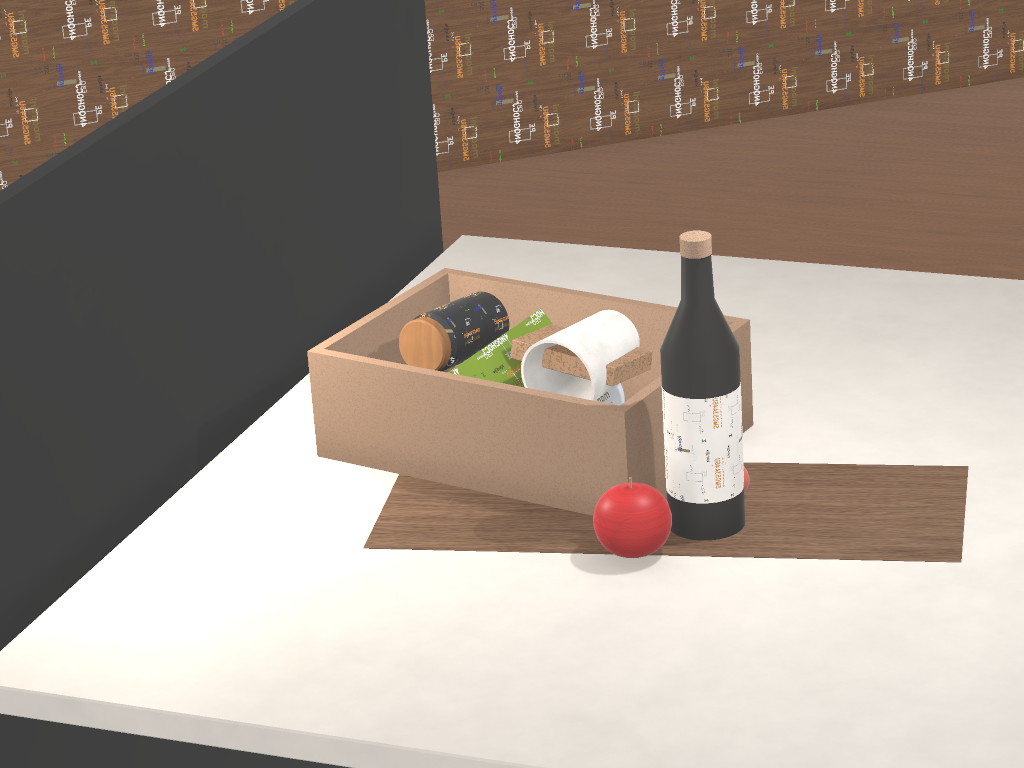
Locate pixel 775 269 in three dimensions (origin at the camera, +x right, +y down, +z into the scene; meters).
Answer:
(0.315, -0.137, 3.486)

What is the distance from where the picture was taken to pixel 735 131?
621.4 centimetres

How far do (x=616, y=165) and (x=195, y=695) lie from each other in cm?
356.1

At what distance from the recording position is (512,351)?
3.008m

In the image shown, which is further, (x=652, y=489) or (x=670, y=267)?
(x=670, y=267)

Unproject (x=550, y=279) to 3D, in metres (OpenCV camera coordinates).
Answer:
(0.046, -0.125, 3.501)

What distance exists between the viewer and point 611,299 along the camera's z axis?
3.103 metres

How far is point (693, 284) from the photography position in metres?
2.750

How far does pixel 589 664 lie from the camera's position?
8.586 feet

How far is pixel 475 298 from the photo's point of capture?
3115 millimetres

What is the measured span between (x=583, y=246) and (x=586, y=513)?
0.759 m

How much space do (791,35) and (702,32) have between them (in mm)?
205

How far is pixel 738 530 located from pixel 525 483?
0.749 ft

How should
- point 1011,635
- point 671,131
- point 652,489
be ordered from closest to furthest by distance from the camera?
point 1011,635, point 652,489, point 671,131

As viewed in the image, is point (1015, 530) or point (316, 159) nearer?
point (1015, 530)

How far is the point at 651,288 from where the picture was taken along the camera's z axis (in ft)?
11.331

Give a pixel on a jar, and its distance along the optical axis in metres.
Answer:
(453, 331), 3.048 metres

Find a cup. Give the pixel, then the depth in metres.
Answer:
(591, 348), 2.941 metres

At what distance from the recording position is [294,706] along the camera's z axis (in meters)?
2.579
